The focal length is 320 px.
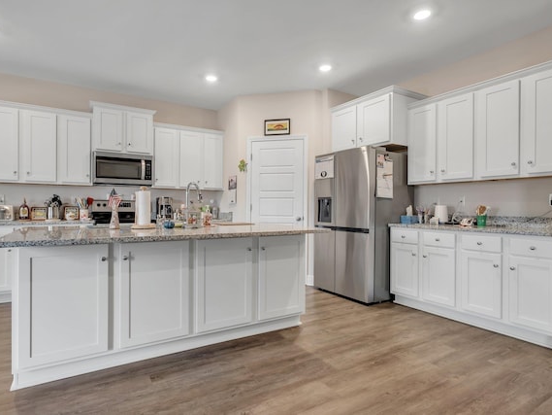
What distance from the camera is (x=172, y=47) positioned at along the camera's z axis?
3459mm

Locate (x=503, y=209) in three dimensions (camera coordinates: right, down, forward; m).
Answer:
(2.37, 0.02, 3.41)

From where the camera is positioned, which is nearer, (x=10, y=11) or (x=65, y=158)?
(x=10, y=11)

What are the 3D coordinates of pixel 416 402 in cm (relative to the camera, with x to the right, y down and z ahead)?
(81, 113, 187)

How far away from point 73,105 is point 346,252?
14.1ft

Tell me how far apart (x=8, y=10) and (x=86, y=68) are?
1195 mm

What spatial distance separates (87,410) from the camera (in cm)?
173

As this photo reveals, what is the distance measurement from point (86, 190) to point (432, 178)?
182 inches

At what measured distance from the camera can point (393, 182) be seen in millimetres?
3936

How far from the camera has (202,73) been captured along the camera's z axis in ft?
13.6

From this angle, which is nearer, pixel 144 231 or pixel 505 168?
pixel 144 231

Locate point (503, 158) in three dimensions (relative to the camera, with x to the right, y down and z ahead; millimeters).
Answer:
(2190, -467, 3140)

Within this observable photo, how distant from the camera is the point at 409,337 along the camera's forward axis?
2815 mm

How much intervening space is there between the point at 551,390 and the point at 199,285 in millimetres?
2384

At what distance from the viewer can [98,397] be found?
6.09ft

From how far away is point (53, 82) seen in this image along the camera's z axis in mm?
4341

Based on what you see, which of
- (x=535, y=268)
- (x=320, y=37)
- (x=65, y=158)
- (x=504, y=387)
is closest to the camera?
(x=504, y=387)

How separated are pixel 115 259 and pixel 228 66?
9.30 feet

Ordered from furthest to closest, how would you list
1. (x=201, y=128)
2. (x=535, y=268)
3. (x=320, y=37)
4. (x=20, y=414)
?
(x=201, y=128) > (x=320, y=37) > (x=535, y=268) > (x=20, y=414)

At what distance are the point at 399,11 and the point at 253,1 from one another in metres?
1.27

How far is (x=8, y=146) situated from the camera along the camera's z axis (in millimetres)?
3833

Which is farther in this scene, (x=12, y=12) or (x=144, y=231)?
(x=12, y=12)

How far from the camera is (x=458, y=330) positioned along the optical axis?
3.01 metres
